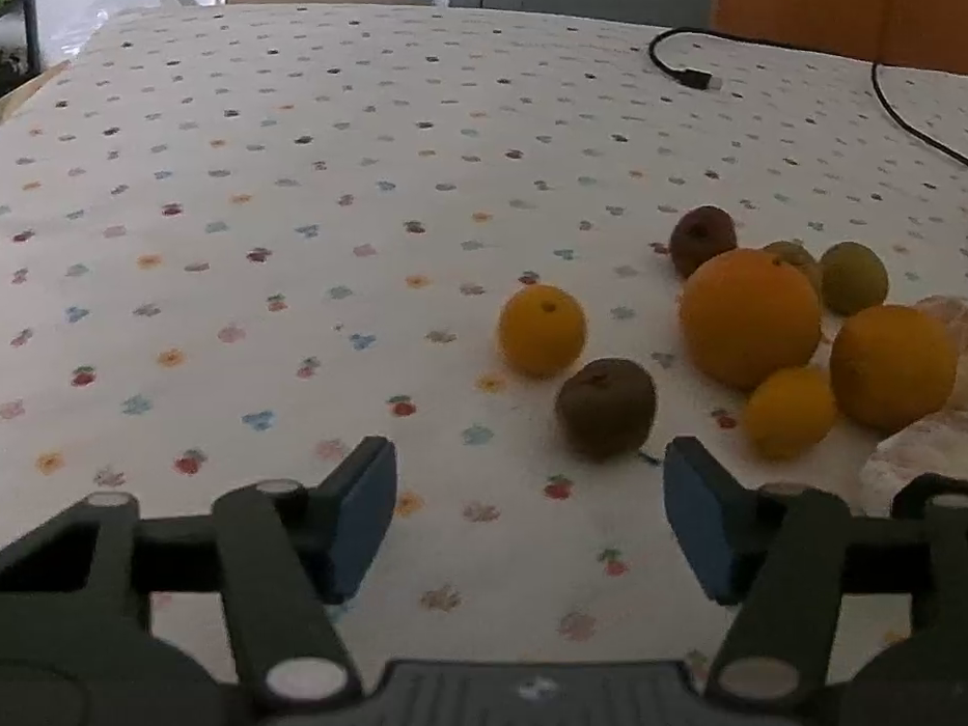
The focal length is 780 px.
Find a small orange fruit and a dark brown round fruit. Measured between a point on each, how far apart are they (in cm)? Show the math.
Small orange fruit: at (540, 329), depth ≈ 20.7 cm
Dark brown round fruit: at (608, 403), depth ≈ 18.7 cm
Offset in the image plane ≈ 2.4 cm
Depth offset = 20.7 − 18.7 = 2.0 cm
Total distance = √(offset in the image plane² + depth offset²) = √(2.4² + 2.0²) = 3.1 cm
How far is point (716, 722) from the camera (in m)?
0.05
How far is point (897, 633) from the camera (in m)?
0.16
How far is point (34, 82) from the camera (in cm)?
139.9
